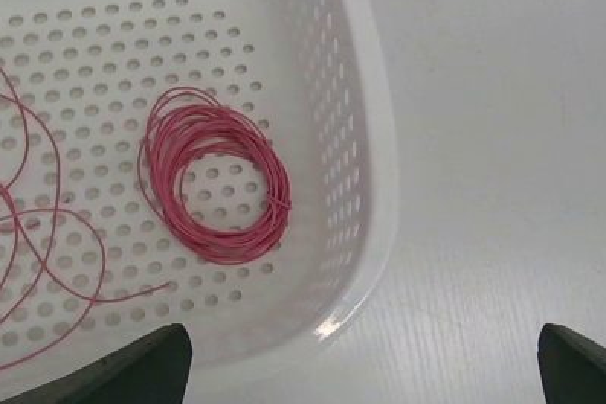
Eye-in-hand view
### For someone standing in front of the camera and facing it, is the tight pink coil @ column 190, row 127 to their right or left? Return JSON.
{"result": "right"}

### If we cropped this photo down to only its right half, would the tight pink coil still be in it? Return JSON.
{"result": "no"}

